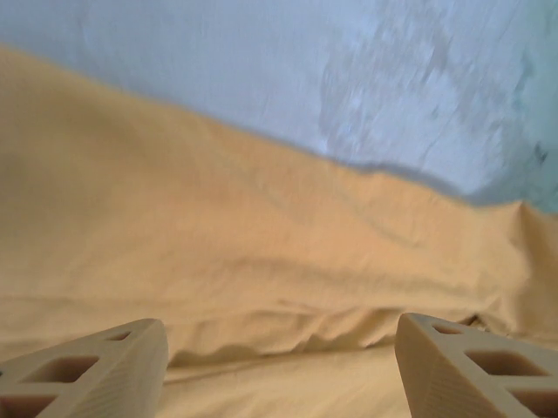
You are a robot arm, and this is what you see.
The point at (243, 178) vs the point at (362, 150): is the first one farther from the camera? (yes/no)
no

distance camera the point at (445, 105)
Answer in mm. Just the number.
260

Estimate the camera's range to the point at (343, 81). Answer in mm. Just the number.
205

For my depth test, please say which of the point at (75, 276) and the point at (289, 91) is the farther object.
point at (289, 91)

